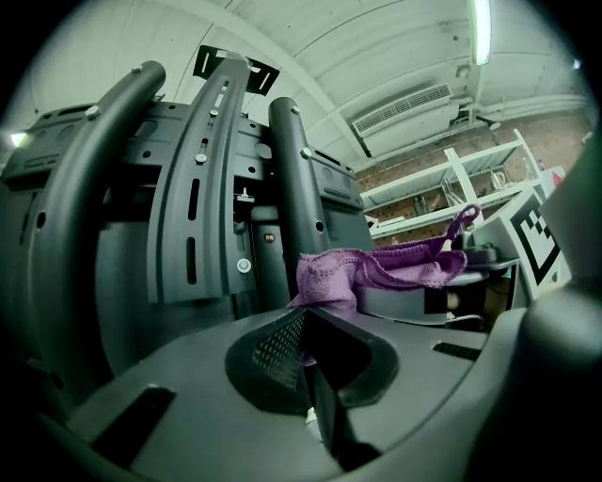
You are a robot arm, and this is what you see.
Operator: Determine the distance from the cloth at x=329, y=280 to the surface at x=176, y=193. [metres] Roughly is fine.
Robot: 0.16 metres
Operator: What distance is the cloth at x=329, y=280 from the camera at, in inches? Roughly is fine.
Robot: 4 inches
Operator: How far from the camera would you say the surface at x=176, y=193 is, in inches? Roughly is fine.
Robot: 4 inches
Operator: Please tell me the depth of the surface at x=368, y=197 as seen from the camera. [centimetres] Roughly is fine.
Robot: 148 centimetres
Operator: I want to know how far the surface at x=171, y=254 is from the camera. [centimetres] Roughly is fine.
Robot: 9 centimetres
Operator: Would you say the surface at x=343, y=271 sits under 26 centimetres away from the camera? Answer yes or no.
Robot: yes
